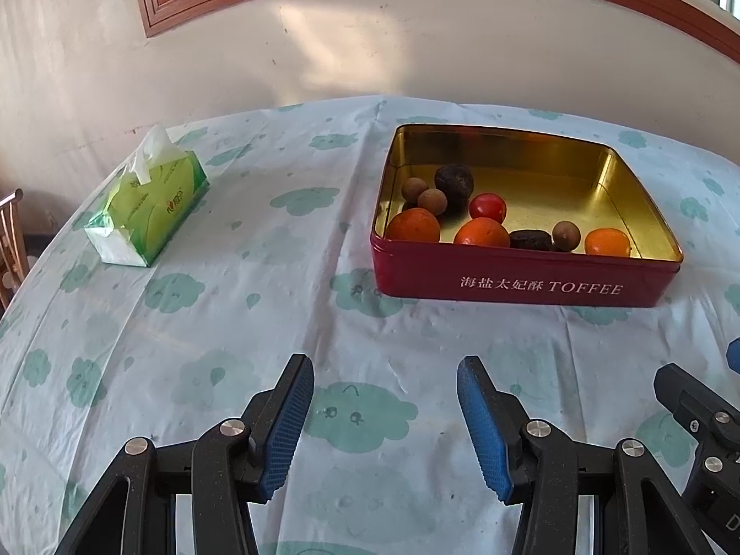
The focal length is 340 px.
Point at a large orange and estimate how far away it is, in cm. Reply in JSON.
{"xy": [414, 225], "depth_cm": 23.3}
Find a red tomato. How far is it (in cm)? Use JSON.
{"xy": [484, 204], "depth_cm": 26.3}
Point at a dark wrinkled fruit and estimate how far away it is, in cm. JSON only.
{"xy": [533, 240], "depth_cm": 22.7}
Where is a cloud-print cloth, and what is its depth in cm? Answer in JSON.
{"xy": [98, 356], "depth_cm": 21.0}
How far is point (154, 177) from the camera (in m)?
0.281
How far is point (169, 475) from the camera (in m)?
0.060
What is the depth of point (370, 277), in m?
0.251
